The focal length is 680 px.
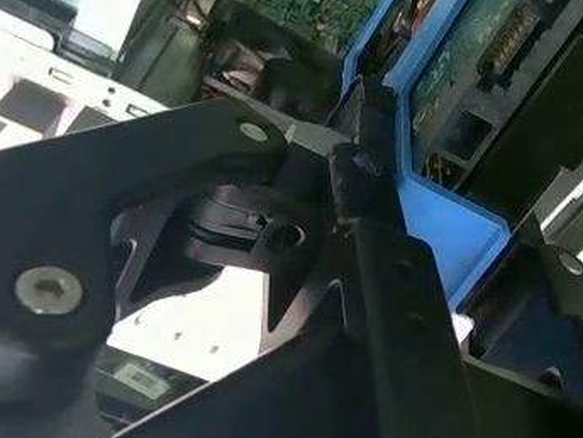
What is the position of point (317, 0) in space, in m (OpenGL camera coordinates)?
(0.018, 0.145, -0.445)

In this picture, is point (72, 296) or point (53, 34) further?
point (53, 34)

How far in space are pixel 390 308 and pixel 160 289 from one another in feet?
0.130

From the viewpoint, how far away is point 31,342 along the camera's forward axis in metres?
0.065

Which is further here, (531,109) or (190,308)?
(190,308)

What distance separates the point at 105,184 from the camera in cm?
8.6

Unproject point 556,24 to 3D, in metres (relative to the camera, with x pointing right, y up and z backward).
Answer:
(0.046, 0.034, -0.111)

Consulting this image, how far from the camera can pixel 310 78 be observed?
15.35 inches

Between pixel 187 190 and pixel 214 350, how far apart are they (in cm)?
63.1

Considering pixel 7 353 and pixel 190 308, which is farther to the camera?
pixel 190 308

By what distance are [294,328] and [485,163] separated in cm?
4.8

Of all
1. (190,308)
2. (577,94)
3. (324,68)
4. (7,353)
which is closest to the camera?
(7,353)

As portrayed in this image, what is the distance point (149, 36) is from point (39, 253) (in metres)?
0.336

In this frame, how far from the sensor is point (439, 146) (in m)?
0.123

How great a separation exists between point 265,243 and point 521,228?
52mm

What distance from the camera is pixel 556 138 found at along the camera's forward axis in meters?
0.117

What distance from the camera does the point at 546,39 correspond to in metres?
0.112

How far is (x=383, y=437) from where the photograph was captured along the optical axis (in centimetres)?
6.5

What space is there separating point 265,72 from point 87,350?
323 millimetres

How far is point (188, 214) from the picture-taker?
0.105 m

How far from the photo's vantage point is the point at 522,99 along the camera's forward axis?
4.55 inches

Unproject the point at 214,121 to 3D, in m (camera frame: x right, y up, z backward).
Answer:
(-0.012, 0.015, -0.106)

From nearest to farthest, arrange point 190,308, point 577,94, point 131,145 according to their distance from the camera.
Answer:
point 131,145, point 577,94, point 190,308
